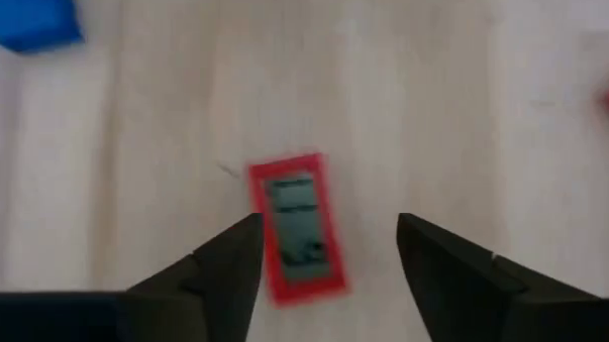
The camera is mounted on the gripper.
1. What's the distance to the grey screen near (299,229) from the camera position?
Roughly 0.144 m from the viewpoint.
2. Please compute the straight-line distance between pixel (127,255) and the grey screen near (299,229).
Close to 0.079 m.
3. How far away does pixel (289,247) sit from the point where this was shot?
Approximately 0.143 m.
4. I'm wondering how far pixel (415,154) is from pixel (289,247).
Looks like 0.073 m.
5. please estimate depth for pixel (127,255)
It's about 0.146 m away.
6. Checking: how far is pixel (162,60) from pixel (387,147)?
Roughly 0.114 m in a straight line.
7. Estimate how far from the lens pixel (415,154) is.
The camera is 0.155 m from pixel (415,154).
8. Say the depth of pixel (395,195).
0.153 m.
